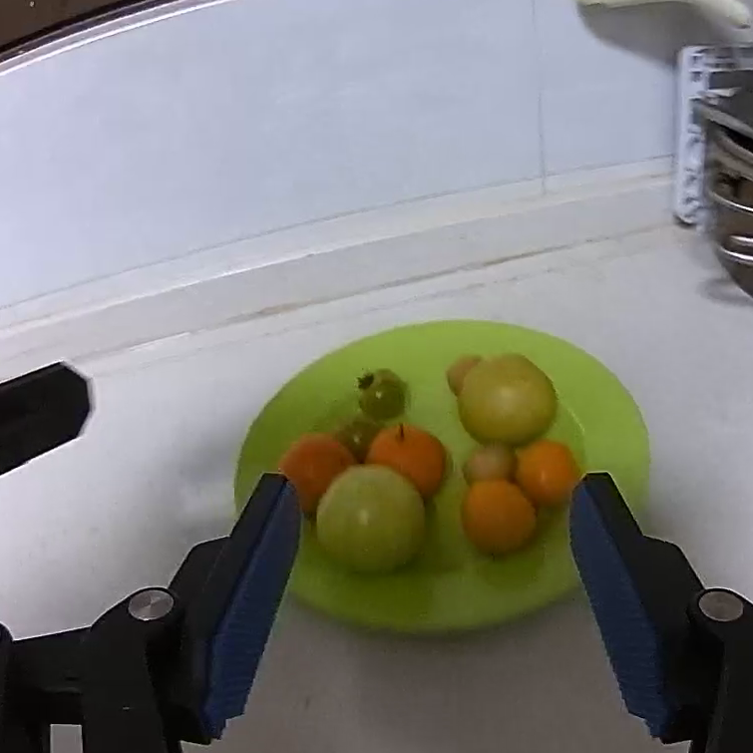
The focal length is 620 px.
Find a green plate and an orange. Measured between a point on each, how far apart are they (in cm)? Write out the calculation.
Green plate: at (451, 585), depth ≈ 25.4 cm
Orange: at (501, 518), depth ≈ 26.1 cm
Difference in the image plane ≈ 3.7 cm
Depth difference = 26.1 − 25.4 = 0.7 cm
Distance = √(difference in the image plane² + depth difference²) = √(3.7² + 0.7²) = 3.8 cm
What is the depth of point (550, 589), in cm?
24.0
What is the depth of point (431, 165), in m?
0.466
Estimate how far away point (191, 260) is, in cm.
45.5
